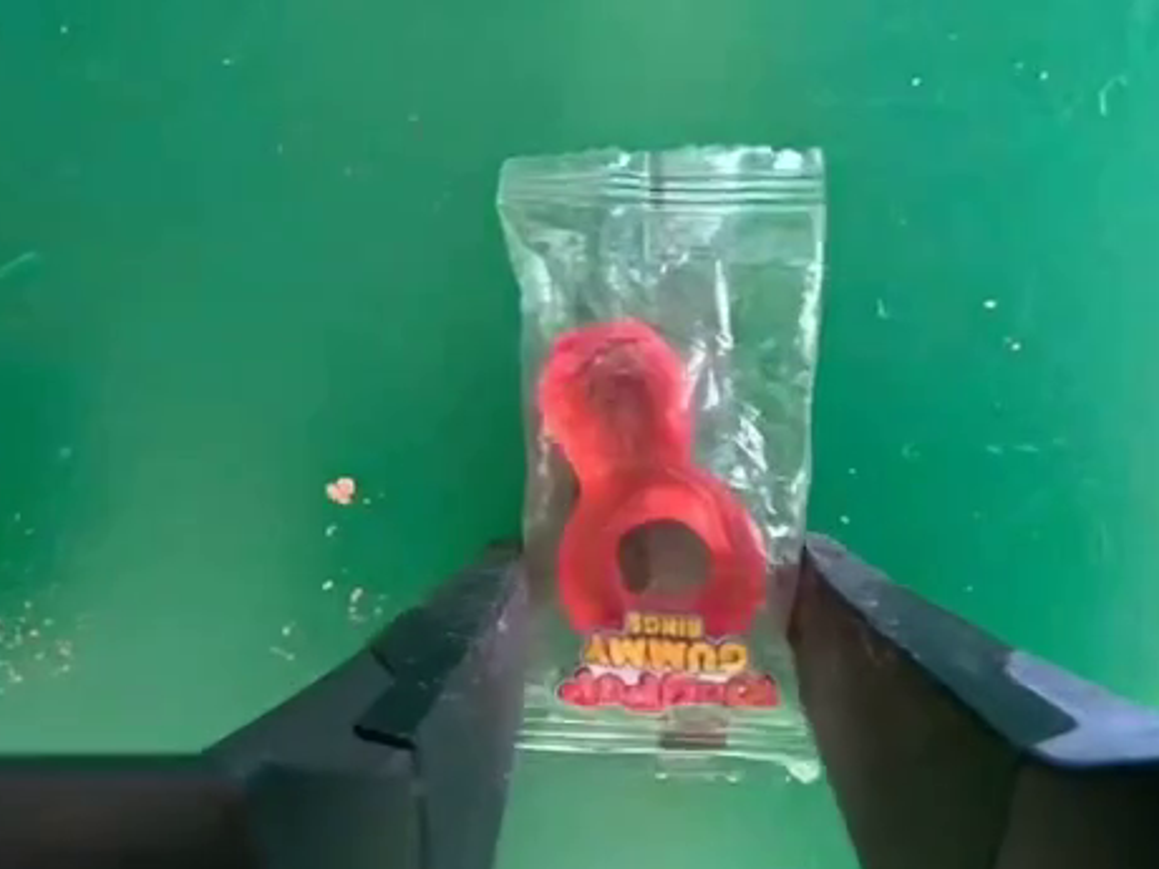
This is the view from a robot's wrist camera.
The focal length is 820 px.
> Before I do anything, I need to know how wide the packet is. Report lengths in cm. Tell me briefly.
roughly 3.3cm
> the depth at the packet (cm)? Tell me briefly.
Close to 9.2cm.
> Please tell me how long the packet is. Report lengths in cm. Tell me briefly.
Around 7.1cm, longest side.
